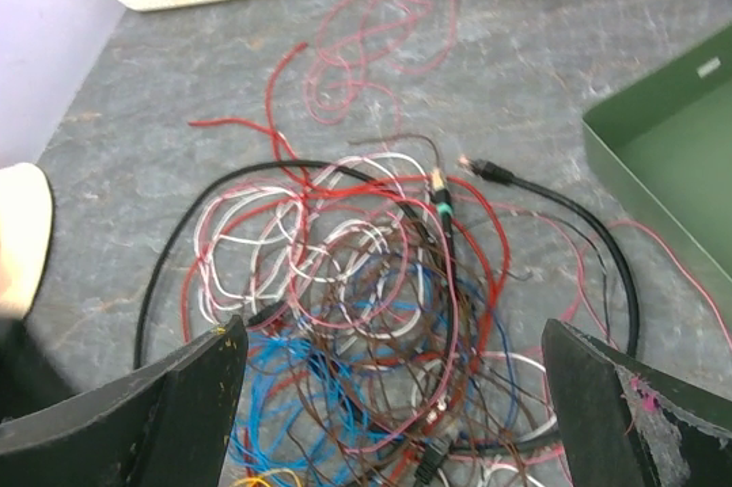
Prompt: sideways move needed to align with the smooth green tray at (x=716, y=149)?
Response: right 21.5 cm

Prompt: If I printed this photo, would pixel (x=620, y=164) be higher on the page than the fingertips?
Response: yes

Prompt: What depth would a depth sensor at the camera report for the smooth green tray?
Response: 35.3 cm

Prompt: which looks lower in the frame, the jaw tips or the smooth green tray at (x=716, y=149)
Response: the jaw tips

